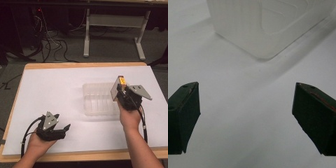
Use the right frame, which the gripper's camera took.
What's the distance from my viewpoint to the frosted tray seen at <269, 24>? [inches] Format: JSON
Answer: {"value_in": 8.4}
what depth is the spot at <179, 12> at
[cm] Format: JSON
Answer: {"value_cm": 32.4}
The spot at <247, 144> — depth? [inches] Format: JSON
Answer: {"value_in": 6.0}
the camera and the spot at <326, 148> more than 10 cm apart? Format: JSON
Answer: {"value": false}
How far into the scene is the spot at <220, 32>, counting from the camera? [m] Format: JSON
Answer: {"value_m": 0.257}
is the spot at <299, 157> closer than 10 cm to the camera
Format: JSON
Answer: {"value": false}
